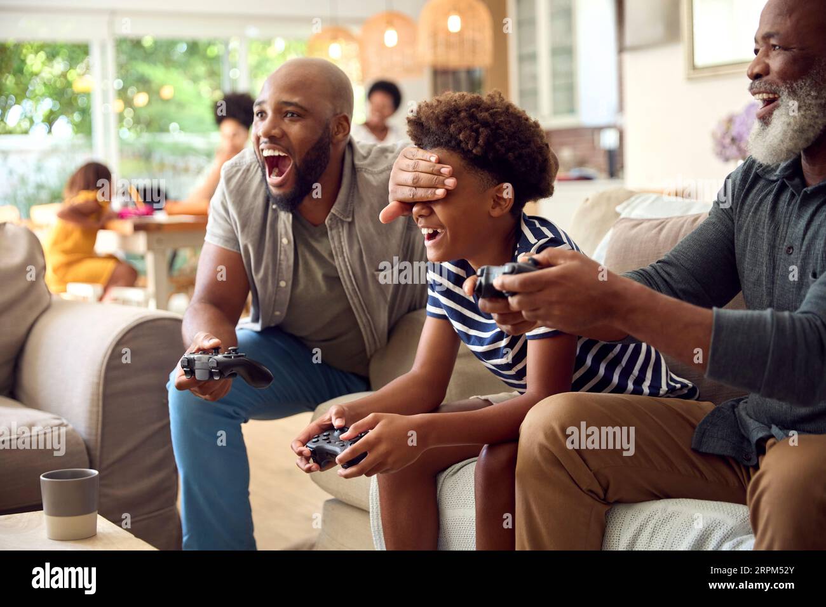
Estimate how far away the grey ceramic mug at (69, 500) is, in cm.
134.0
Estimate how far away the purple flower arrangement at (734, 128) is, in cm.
343.4
